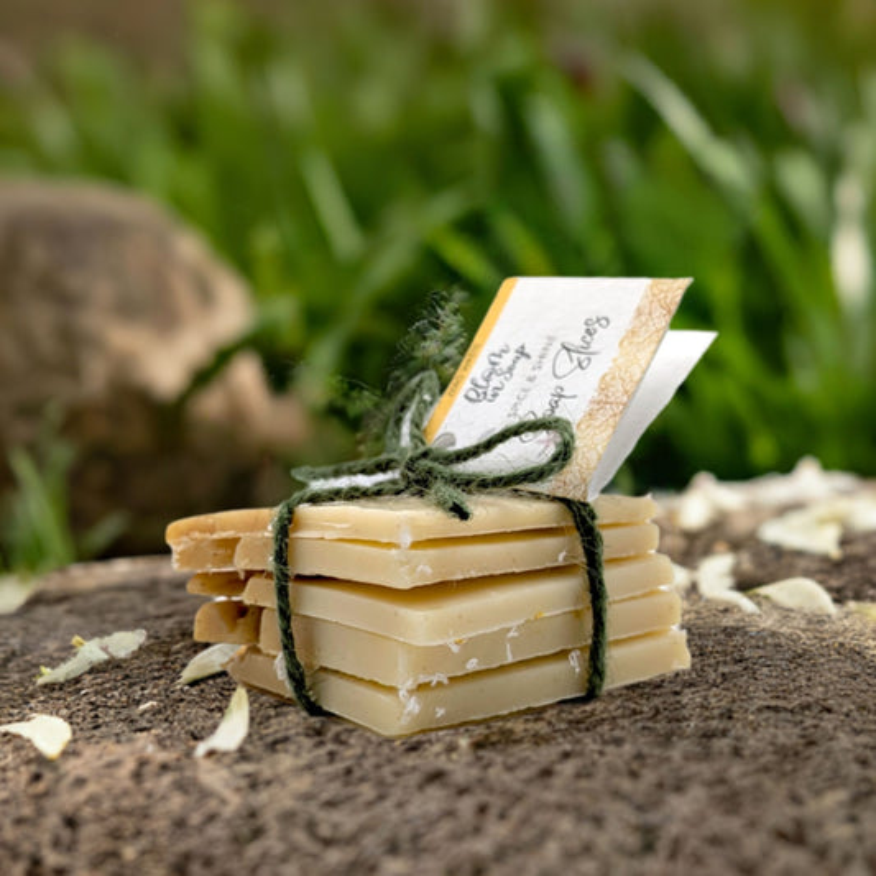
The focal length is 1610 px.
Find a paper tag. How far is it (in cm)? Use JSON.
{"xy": [567, 370], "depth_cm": 29.2}
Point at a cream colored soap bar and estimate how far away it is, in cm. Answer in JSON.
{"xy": [406, 518], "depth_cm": 26.2}
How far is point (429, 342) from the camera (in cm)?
31.0
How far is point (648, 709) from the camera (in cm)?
28.0
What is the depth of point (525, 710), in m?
0.282
